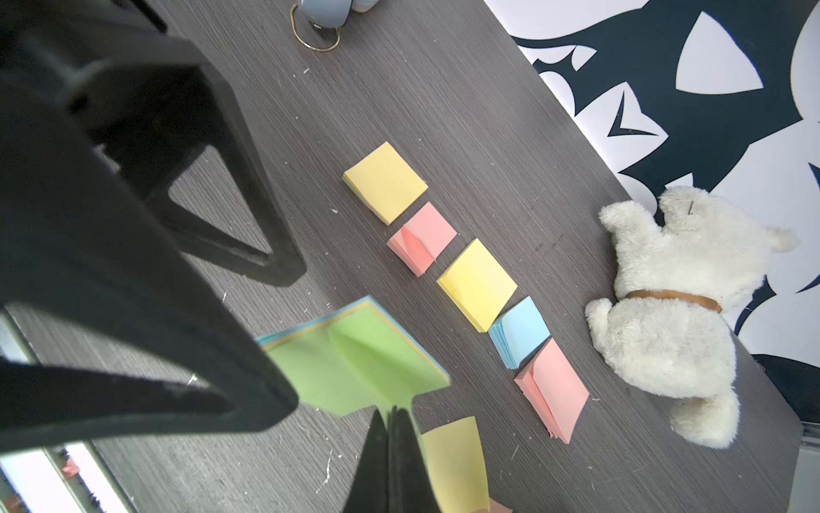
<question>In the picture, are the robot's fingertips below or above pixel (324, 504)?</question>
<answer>above</answer>
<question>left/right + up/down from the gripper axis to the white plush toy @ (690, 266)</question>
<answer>right by 33.6 centimetres; down by 6.5 centimetres</answer>
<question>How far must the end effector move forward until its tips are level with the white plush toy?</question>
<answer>23.0 centimetres</answer>
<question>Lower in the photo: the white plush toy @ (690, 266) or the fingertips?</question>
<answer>the fingertips</answer>
